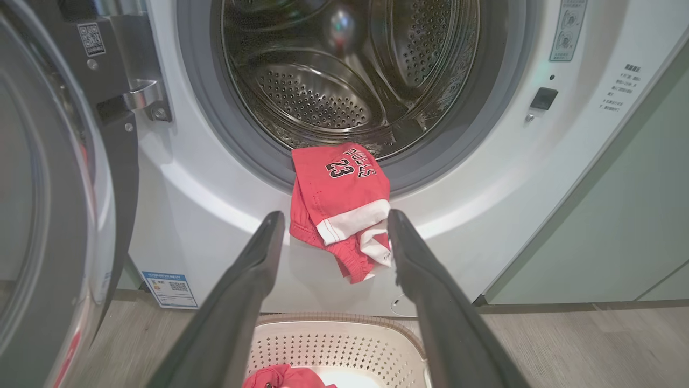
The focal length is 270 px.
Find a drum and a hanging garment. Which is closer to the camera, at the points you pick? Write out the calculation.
Drum: pixel (345, 70), depth ~ 62.4 cm
Hanging garment: pixel (339, 205), depth ~ 31.7 cm
Comparison: 31.7 < 62.4
Answer: hanging garment
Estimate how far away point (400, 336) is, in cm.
40.5
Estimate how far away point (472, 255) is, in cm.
42.1
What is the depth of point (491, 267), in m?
0.45
